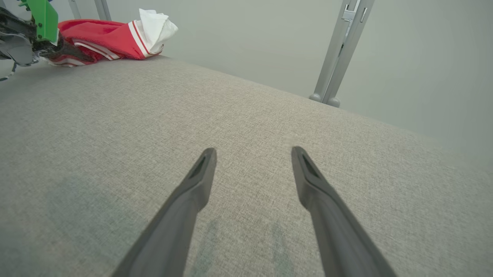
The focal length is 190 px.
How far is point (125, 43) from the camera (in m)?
0.382
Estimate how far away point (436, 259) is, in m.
0.130
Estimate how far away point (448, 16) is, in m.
0.368
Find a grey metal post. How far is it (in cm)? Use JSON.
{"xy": [339, 50], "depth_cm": 48.7}
